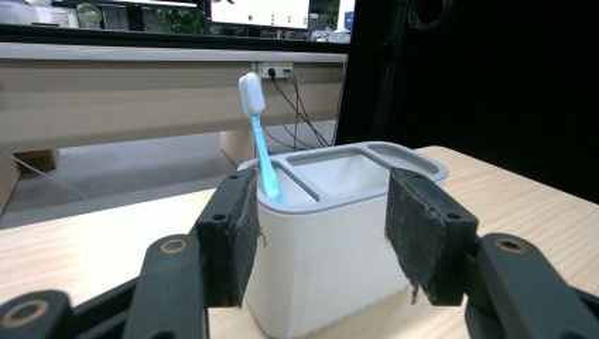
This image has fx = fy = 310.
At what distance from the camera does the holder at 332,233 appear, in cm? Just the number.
18.3

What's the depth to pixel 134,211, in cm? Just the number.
35.3

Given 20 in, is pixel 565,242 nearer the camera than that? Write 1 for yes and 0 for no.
1

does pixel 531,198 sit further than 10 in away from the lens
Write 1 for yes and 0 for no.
1

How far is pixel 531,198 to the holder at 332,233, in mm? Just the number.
428

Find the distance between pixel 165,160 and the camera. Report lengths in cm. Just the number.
212.2

